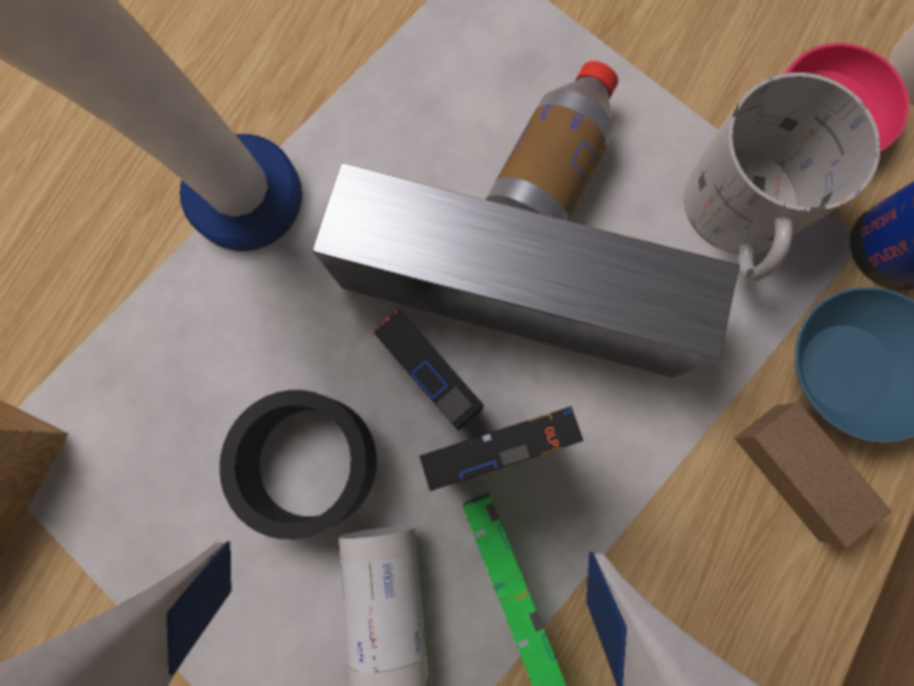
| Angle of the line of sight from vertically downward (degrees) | 10 degrees |
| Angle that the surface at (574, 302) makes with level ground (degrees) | 0 degrees |
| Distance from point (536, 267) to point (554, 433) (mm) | 114 millimeters |
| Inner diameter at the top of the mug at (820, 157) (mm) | 88 millimeters |
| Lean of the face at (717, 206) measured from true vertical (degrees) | 2 degrees |
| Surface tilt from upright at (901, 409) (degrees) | 35 degrees |
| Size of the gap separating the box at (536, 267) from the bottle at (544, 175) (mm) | 10 millimeters |
